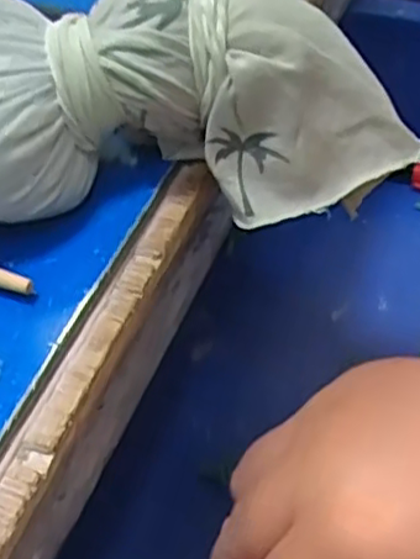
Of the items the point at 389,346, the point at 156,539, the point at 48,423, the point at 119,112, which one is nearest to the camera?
the point at 48,423

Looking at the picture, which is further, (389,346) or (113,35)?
(389,346)

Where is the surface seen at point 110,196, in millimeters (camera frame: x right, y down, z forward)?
(-27, -22, 209)

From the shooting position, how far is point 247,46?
7.49 inches

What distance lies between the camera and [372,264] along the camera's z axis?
0.368 m

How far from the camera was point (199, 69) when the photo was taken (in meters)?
0.192

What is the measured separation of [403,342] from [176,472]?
12.6cm

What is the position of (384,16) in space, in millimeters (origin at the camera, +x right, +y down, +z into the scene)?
(81, -121, 371)

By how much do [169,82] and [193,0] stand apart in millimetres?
20

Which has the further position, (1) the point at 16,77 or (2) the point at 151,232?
(2) the point at 151,232

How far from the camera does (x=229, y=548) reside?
224 millimetres

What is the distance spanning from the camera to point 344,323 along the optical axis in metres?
0.353

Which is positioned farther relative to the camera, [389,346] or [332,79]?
[389,346]

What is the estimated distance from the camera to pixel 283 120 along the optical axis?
0.652 ft

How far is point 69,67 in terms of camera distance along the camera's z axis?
18.6 cm

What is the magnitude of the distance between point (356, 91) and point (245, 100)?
0.032m

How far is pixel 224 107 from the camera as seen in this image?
19.6 centimetres

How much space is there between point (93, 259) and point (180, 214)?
0.094ft

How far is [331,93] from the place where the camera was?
203 mm

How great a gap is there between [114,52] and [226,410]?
0.177 meters

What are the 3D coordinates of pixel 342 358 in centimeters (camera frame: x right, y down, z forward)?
(6.0, 3.6, 34.6)

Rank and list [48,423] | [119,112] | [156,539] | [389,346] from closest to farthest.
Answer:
[48,423]
[119,112]
[156,539]
[389,346]

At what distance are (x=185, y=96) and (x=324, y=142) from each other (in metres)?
0.039
